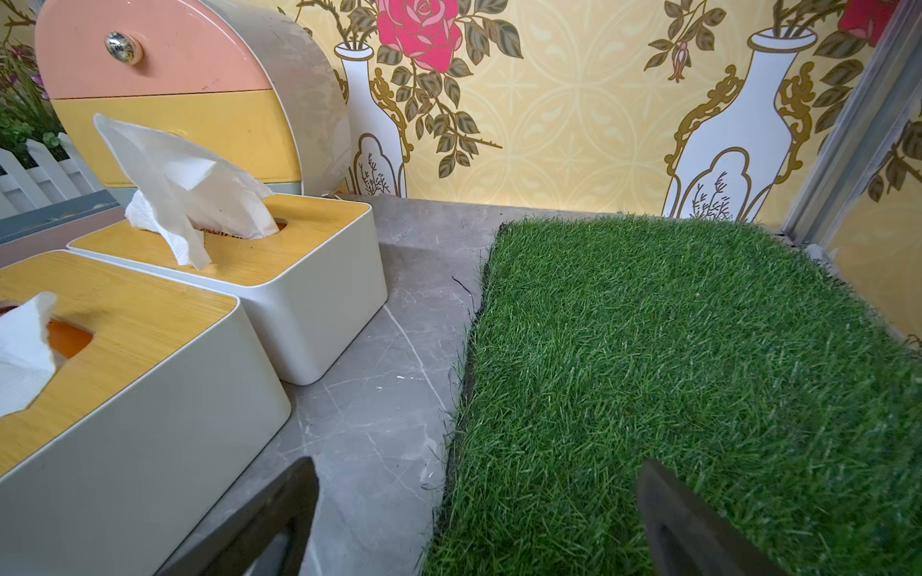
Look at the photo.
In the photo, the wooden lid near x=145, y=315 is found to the left of the gripper.
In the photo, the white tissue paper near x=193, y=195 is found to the left of the gripper.
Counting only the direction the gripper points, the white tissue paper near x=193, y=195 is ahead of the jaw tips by 15 centimetres.
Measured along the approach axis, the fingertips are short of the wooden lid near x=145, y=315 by 10 centimetres.
